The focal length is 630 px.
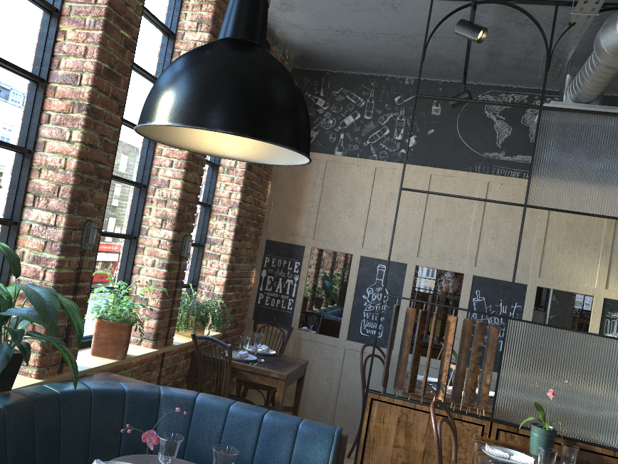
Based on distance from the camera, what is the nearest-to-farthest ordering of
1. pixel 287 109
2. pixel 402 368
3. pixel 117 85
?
1. pixel 287 109
2. pixel 117 85
3. pixel 402 368

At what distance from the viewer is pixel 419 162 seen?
225 inches

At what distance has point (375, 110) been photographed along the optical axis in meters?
5.83

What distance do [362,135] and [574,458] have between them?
3.31 m

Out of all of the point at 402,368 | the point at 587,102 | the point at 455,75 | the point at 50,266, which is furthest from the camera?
the point at 455,75

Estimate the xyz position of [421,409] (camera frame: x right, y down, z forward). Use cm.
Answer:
(67, 105, 385)

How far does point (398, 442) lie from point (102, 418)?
1.87 metres

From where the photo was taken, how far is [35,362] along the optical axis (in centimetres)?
277

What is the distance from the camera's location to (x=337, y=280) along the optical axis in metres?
5.78

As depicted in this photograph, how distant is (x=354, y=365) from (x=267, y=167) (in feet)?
6.40

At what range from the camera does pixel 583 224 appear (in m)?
5.41

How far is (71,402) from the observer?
269 centimetres

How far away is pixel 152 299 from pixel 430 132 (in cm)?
302

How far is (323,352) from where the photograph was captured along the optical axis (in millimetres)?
5764

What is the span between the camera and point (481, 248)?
5557mm

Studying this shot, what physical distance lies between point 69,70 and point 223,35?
4.51ft

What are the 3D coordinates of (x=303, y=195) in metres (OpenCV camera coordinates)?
(-0.05, -0.34, 5.89)

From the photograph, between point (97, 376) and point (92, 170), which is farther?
point (97, 376)

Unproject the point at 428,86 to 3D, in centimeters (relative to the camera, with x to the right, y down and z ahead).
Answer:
(107, -131, 575)

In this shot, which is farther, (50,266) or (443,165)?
(443,165)

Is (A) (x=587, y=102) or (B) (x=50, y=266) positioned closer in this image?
(B) (x=50, y=266)

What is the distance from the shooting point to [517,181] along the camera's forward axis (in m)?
5.53

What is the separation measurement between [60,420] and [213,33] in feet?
8.47
